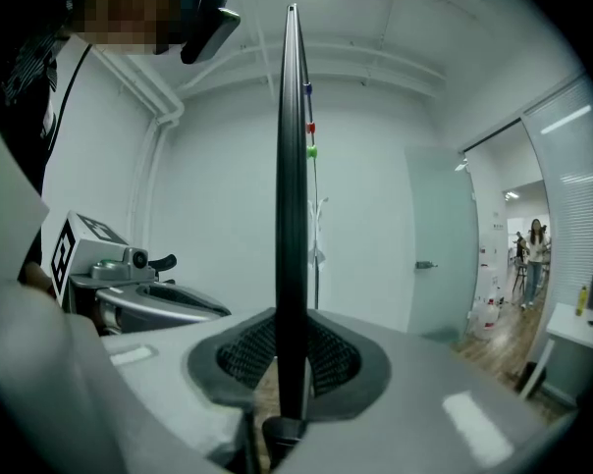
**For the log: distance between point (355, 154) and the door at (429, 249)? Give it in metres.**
Estimated: 1.313 m.

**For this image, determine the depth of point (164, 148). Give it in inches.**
53.7 in, roughly.

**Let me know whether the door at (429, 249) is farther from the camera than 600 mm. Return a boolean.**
true

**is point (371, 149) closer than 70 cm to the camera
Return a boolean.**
false

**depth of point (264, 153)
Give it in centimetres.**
Maybe 144.7 cm.

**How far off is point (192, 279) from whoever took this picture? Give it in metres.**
That's 1.434 m.

